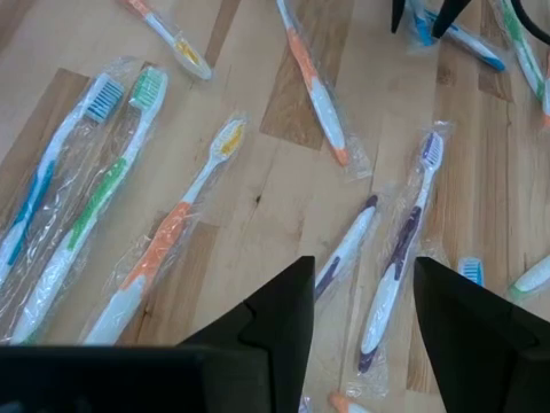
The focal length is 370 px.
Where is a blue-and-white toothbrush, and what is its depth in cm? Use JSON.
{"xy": [96, 104], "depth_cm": 22.7}
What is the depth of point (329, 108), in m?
0.277
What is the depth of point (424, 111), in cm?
31.4
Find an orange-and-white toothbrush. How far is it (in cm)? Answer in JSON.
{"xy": [325, 110], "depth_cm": 27.6}
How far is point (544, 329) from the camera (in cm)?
6.4
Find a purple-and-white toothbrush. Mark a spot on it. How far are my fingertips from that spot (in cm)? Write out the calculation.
Where the fingertips would meet: pixel (365, 271), depth: about 10.9 cm
Purple-and-white toothbrush: pixel (387, 291), depth: about 24.7 cm
Ahead = object depth - fingertip depth = 24.7 - 10.9 = 13.8 cm
Right of the fingertips: about 2.8 cm
Down from the fingertips: about 3.7 cm
Straight-line distance = sqrt(ahead^2 + right^2 + down^2) = sqrt(13.8^2 + 2.8^2 + 3.7^2) = 14.6 cm
